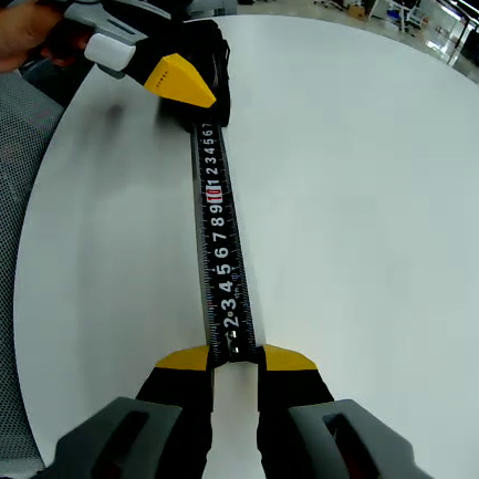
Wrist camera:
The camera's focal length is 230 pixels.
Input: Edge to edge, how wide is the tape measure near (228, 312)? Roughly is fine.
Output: 2 cm
